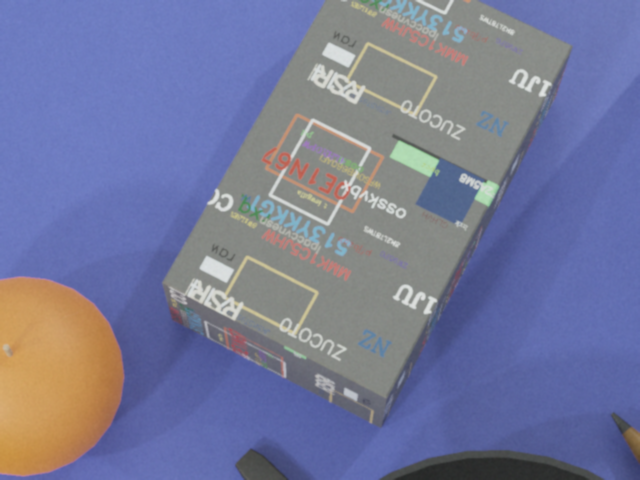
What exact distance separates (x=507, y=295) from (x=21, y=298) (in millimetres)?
214

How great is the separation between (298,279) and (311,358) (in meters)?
0.033

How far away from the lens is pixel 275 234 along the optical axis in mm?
758

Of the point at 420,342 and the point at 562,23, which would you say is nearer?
the point at 420,342

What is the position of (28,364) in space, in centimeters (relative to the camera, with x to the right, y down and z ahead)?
(-11.4, 4.9, 72.5)

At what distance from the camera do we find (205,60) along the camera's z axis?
845 mm

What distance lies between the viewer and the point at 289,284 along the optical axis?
0.751 m

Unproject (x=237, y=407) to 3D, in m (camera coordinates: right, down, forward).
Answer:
(-0.035, 0.072, 0.797)

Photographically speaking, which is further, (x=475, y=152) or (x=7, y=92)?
(x=7, y=92)

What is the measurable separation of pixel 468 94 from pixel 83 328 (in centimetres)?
18.7

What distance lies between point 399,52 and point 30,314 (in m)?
0.190

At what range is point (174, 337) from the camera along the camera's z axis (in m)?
0.806

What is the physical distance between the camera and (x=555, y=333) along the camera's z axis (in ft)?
2.649

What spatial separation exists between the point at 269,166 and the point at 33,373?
0.130 meters

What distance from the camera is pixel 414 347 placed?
0.748 metres

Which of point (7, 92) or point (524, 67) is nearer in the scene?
point (524, 67)

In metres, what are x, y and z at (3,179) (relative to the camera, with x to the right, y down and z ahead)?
(-0.141, -0.027, 0.827)

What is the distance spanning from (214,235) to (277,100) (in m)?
0.064

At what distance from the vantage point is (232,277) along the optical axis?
752 mm

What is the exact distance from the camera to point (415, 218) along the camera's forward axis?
76.0cm

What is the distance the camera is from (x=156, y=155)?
83.1cm
